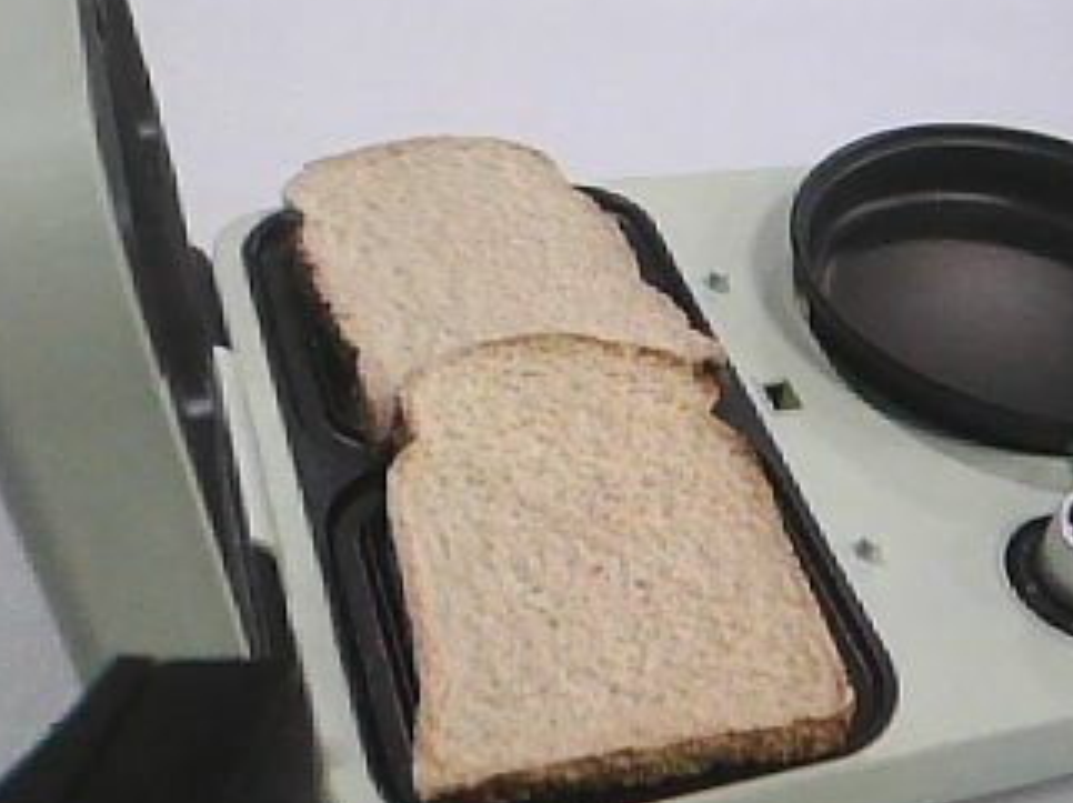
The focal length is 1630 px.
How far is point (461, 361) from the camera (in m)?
0.451
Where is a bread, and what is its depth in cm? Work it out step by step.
Position in the image: (608, 594)
Edge pixels: (406, 585), (785, 534)
Size in the image = √((785 − 406)² + (585 − 534)²) = 382 px
Actual size ≈ 10.1 cm
Depth = focal length × actual size / size in the image = 1630 × 10.1 / 382 = 43.1 cm
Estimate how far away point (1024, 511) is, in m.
0.484
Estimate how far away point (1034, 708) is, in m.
0.429
